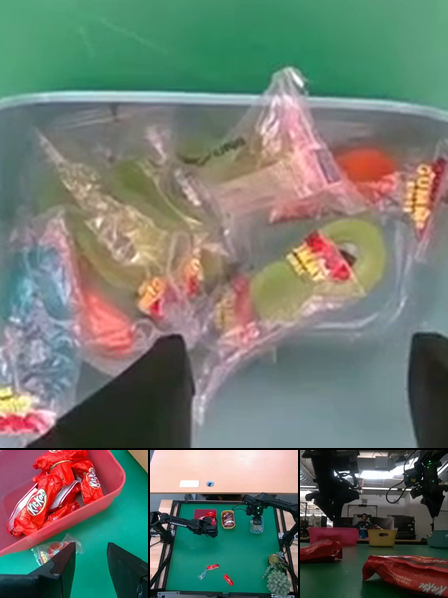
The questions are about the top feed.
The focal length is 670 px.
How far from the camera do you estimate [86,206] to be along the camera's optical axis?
0.196m

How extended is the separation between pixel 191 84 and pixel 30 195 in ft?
0.195

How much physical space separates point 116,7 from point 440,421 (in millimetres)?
155

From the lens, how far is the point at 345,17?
0.202m

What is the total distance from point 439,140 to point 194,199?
0.232ft

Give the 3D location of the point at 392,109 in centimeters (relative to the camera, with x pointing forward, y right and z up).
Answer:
(17.3, 4.3, 2.9)

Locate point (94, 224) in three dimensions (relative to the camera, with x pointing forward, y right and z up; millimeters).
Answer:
(197, -38, 0)

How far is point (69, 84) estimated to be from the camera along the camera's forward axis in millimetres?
209

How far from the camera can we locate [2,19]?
20.3 centimetres

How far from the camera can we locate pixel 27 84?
0.209 metres

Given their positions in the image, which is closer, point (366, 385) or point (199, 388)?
point (199, 388)

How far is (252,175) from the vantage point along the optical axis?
0.169 meters

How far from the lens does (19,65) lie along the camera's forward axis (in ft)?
0.680

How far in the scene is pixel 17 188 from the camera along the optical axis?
20.3 centimetres

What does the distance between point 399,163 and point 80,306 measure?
0.101m

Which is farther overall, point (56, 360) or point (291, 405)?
point (291, 405)

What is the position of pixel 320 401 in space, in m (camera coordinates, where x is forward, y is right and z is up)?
(0.211, 0.031, -0.056)

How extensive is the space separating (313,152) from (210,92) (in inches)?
2.33

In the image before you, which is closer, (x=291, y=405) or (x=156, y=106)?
(x=156, y=106)

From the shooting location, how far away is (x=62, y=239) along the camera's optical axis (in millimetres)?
193

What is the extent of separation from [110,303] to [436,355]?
122 millimetres
